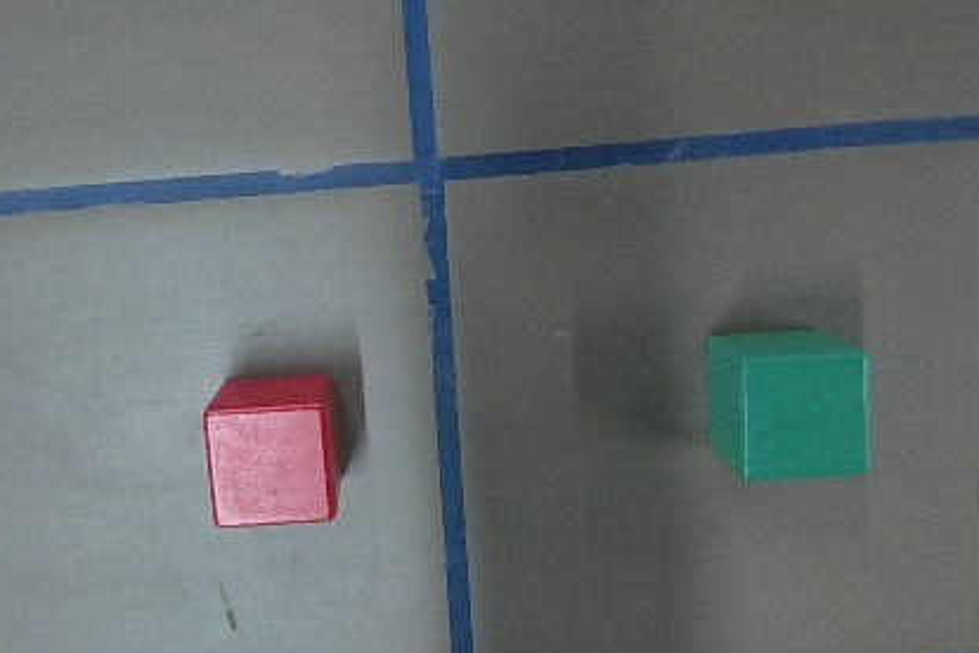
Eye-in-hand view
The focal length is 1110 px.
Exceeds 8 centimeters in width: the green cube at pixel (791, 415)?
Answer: no
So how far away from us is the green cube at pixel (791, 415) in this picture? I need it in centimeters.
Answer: approximately 42.2 centimeters
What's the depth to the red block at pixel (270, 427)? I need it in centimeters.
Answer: approximately 43.3 centimeters
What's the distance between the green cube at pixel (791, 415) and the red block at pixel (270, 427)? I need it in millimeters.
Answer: approximately 200 millimeters
